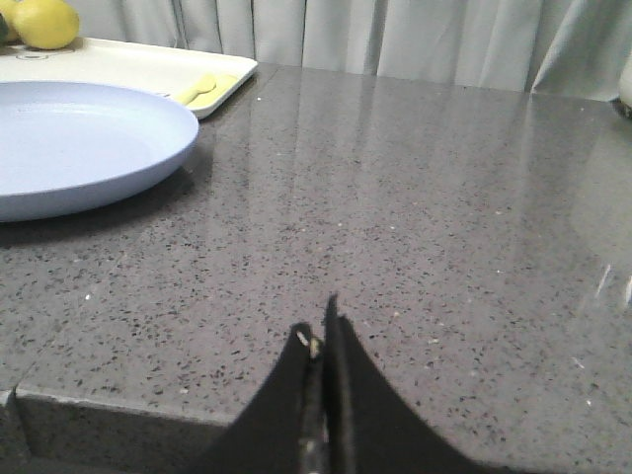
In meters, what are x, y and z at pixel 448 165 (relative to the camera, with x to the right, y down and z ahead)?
(0.119, -0.053, 0.428)

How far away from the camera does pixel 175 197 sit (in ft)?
1.077

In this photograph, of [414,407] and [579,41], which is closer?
[414,407]

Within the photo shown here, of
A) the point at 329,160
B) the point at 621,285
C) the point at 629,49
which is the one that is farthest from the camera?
the point at 629,49

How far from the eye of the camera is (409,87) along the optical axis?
0.681 meters

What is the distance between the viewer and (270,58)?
736 millimetres

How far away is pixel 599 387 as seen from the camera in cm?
21.1

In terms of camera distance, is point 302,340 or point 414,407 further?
point 414,407

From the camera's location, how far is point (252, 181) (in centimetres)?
36.2

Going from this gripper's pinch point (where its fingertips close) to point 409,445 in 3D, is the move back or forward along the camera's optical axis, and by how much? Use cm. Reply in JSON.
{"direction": "back", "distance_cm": 5.0}

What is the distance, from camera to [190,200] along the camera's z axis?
326 mm

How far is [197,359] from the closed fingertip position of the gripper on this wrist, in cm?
10.3

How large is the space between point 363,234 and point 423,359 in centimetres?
10.8

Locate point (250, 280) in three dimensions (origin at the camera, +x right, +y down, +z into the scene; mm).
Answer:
(-33, 29, 254)

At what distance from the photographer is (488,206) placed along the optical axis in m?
0.360

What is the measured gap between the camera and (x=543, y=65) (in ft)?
2.303

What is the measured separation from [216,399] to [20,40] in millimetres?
662

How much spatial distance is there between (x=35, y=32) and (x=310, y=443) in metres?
0.705

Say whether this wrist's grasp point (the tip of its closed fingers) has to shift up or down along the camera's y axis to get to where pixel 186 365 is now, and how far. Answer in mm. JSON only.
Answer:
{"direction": "down", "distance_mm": 26}

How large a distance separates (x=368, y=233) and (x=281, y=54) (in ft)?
1.652

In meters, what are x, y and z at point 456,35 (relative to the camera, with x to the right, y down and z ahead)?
(0.204, -0.270, 0.694)

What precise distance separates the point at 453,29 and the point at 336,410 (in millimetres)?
706

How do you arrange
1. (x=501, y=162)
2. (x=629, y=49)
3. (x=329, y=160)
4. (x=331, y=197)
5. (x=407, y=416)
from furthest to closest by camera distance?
1. (x=629, y=49)
2. (x=501, y=162)
3. (x=329, y=160)
4. (x=331, y=197)
5. (x=407, y=416)

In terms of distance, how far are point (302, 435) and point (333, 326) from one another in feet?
0.132

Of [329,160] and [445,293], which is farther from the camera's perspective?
[329,160]

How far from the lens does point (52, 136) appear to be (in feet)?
1.277

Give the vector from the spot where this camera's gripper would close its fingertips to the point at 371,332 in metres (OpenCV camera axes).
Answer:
(0.025, 0.018, 0.111)
